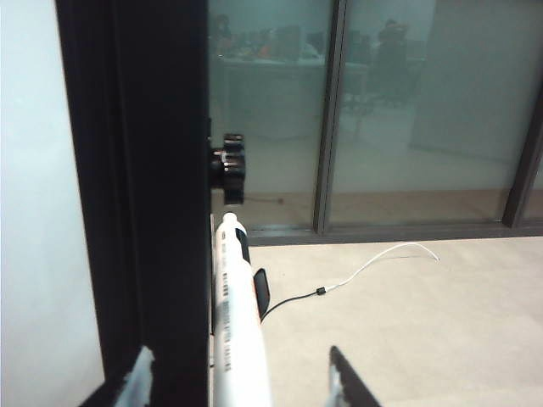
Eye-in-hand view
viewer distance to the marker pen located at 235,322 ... 11.9 cm
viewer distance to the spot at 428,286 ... 165.3 cm
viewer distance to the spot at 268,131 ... 168.5 cm
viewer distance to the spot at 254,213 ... 184.1 cm
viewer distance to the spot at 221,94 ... 159.3 cm
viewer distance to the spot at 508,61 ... 170.2 cm
